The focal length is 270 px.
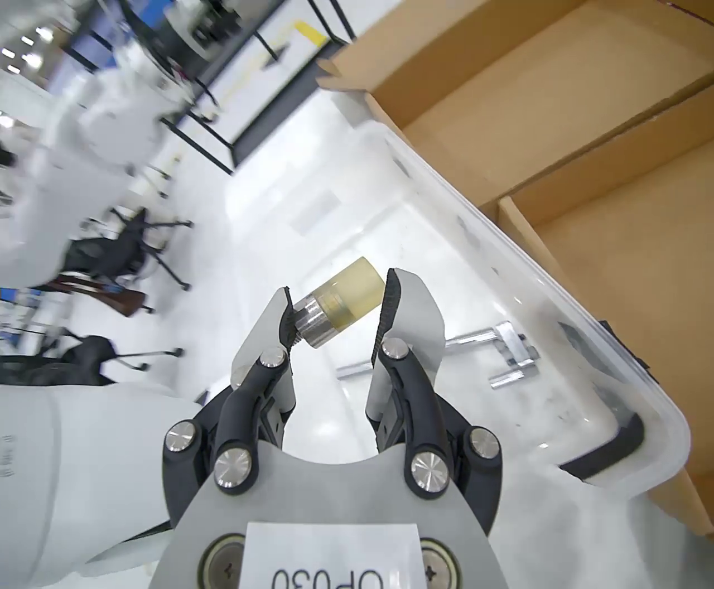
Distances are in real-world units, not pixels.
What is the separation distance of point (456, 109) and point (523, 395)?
0.32 m

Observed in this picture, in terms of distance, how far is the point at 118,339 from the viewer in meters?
2.28

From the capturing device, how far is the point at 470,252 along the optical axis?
24.5 cm

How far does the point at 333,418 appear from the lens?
0.921ft

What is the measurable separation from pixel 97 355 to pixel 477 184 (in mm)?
1792

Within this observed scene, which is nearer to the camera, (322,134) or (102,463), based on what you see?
(102,463)

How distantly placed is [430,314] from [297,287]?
288 millimetres

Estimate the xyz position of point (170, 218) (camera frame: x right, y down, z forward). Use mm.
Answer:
(-1644, -616, 2489)

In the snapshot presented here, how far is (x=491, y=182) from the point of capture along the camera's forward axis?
266mm

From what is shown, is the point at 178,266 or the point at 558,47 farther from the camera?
the point at 178,266

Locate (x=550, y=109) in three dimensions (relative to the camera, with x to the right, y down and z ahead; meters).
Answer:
(0.210, -0.179, 0.255)

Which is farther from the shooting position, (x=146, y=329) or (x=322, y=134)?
(x=146, y=329)

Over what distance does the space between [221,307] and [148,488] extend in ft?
4.64

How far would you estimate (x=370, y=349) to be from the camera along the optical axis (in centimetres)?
28.3

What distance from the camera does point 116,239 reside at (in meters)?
1.79

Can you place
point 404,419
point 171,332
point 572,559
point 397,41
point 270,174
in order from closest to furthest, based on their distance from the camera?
point 404,419, point 572,559, point 397,41, point 270,174, point 171,332

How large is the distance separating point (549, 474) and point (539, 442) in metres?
0.02

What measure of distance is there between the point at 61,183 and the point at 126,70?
0.16 meters

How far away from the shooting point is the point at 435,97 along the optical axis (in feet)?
1.08

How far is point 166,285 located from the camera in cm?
210.1

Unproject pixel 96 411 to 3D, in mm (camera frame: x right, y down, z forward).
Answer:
(-284, 145, 292)

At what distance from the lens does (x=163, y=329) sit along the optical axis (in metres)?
1.91

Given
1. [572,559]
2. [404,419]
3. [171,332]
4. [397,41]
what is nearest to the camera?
[404,419]
